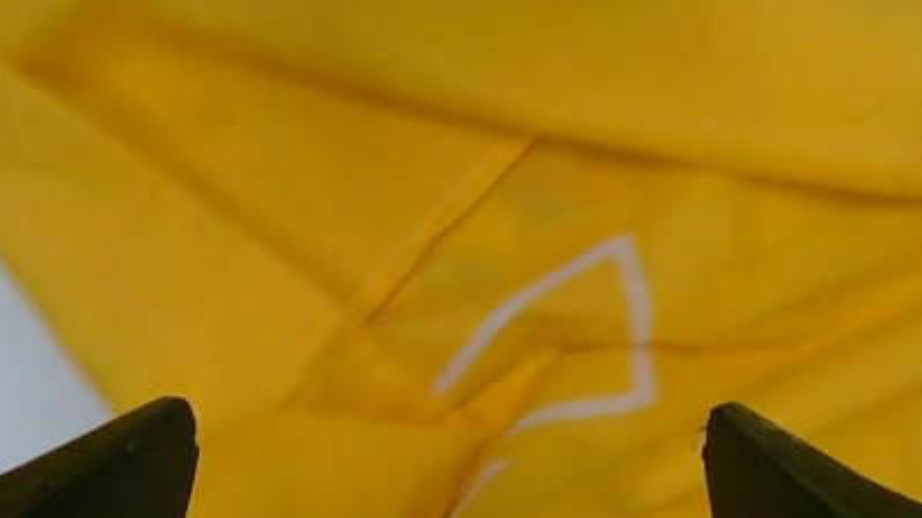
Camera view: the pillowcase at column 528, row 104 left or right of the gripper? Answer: Right.
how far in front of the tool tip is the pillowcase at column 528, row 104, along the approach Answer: Approximately 16.4 cm.
